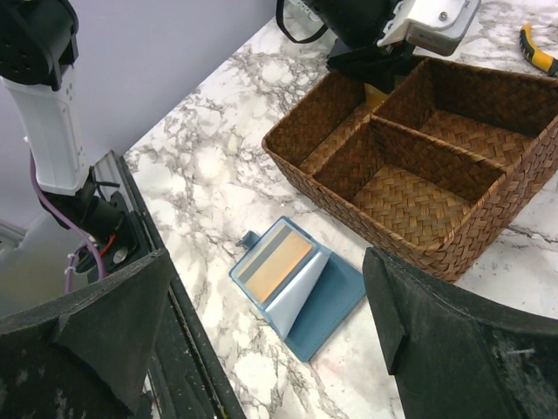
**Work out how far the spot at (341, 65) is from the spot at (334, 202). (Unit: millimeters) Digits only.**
150

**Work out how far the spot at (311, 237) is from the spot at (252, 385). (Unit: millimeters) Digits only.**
172

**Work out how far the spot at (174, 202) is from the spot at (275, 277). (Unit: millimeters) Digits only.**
284

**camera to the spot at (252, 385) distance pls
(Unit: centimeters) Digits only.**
34.7

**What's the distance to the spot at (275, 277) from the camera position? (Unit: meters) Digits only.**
0.385

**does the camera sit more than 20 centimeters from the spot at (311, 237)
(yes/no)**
yes

